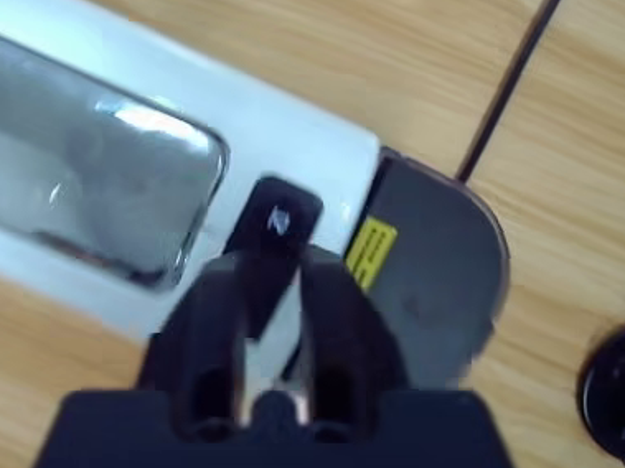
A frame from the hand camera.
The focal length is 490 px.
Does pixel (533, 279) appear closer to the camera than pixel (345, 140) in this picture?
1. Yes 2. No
2
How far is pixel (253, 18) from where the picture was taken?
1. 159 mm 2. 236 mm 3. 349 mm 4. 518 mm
3
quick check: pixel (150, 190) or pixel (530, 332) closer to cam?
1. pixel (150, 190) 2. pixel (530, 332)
1
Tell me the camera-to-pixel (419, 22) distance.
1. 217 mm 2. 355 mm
2
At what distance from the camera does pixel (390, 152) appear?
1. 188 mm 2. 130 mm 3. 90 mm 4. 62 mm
1
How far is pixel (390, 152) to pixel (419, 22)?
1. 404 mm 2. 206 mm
2
